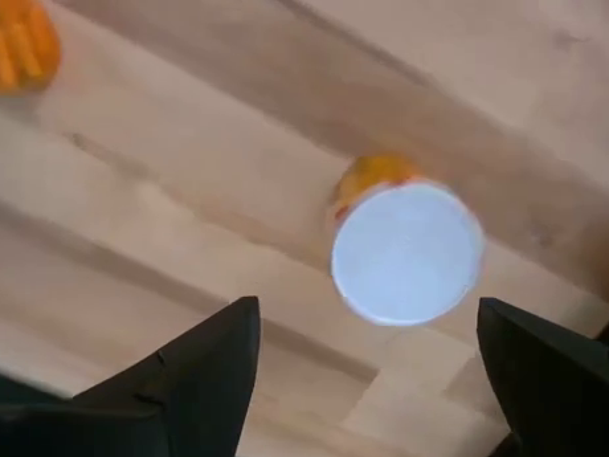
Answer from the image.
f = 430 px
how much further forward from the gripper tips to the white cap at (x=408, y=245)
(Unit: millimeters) 24 mm.
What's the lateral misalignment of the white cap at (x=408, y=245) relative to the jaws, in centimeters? Right by 1.2 cm.
